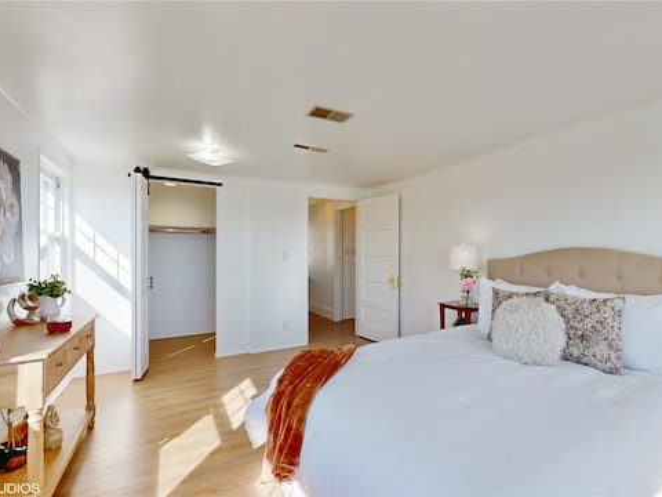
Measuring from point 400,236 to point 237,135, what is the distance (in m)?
2.51

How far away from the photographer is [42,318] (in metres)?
2.56

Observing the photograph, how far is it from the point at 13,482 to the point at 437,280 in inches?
145

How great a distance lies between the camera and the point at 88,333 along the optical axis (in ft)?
9.20

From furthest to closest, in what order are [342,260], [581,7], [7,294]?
1. [342,260]
2. [7,294]
3. [581,7]

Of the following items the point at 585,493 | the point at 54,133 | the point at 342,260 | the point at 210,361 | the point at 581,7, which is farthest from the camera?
the point at 342,260

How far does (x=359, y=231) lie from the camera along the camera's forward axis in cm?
549

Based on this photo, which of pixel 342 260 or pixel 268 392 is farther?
pixel 342 260

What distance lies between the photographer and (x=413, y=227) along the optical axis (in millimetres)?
4632

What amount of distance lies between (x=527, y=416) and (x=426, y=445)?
1.50ft

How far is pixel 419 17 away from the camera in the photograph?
152 cm

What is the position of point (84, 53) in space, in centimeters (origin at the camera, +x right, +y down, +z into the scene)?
(-122, -98, 197)

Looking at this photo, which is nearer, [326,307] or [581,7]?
[581,7]

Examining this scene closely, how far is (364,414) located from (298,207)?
399 centimetres

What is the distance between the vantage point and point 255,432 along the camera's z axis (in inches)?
82.0

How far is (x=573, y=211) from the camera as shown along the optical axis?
272 centimetres

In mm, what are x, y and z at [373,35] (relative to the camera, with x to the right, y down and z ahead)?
(203, -990, 1669)

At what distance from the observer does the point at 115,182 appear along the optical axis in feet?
14.1

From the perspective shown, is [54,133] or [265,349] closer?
[54,133]

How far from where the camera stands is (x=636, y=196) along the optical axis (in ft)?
7.59

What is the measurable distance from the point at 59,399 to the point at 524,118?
15.1 feet

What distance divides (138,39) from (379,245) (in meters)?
3.77

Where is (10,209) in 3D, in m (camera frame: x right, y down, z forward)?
(-1.94, -0.24, 2.45)
